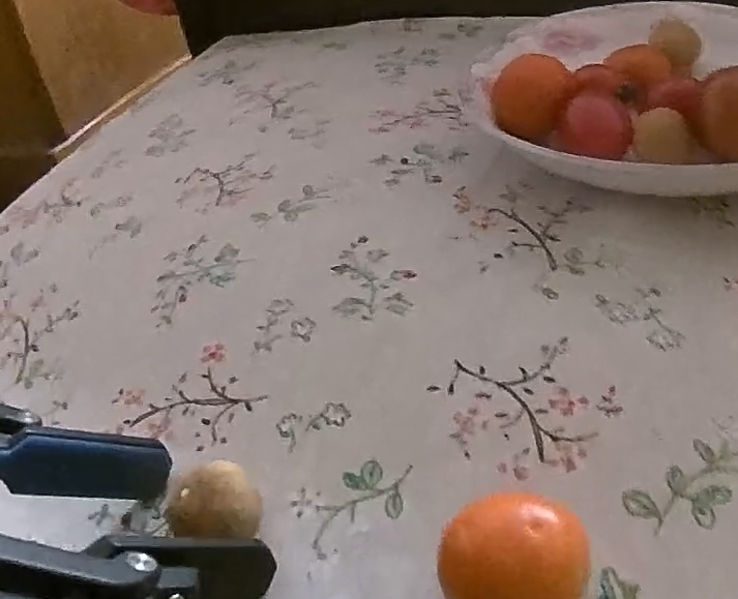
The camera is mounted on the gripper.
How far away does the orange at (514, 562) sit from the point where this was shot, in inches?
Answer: From the lens, the orange at (514, 562) is about 5.9 in away.
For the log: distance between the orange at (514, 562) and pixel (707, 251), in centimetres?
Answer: In the real scene, the orange at (514, 562) and pixel (707, 251) are separated by 15.8 cm, point to point.
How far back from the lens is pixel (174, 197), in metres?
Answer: Relative to the camera, pixel (174, 197) sits at a depth of 0.386 m.
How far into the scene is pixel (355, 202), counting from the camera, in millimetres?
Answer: Pixel (355, 202) sits 337 mm from the camera.
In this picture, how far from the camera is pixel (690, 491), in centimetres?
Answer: The estimated depth of pixel (690, 491) from the camera is 18.5 cm.
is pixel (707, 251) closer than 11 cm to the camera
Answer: No
